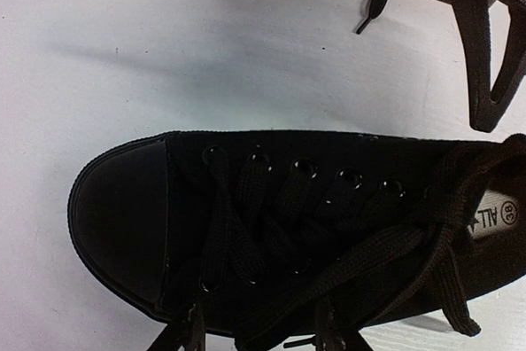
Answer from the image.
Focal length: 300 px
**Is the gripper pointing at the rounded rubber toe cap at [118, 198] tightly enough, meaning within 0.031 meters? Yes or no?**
no

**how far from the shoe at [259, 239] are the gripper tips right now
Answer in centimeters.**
2.4 centimeters

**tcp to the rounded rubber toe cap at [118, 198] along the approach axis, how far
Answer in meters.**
0.028 meters

